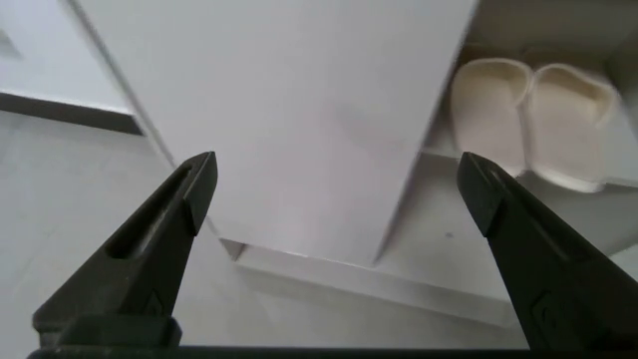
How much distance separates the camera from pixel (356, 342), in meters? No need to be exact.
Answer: 0.57 m from the camera.
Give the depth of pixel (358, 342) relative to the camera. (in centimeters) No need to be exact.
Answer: 57 cm.
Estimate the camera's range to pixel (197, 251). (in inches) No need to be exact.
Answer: Around 26 in.
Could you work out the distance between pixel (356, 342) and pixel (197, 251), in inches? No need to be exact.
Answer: My estimate is 14 in.
